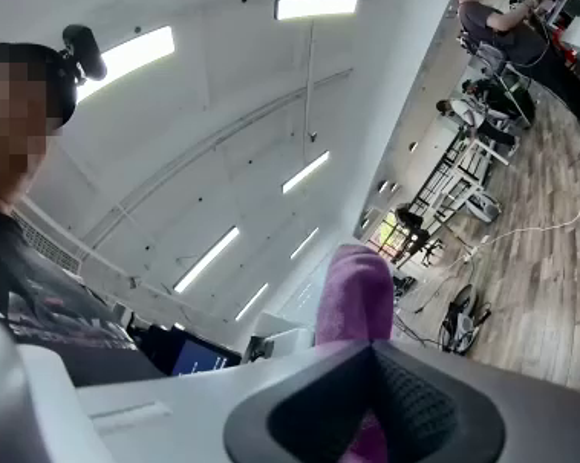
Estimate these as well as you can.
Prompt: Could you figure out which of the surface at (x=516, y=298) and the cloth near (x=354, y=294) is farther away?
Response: The surface at (x=516, y=298).

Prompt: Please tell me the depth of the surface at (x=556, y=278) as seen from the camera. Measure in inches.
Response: ~27.5 inches.

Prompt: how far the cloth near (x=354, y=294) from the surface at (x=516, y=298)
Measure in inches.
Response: ~65.9 inches.

